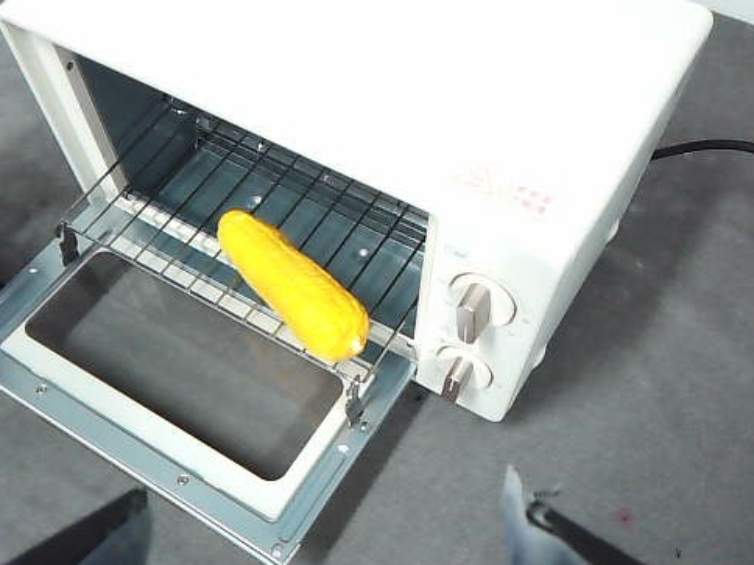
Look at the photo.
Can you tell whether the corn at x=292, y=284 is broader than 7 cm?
no

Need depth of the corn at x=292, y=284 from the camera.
426 mm

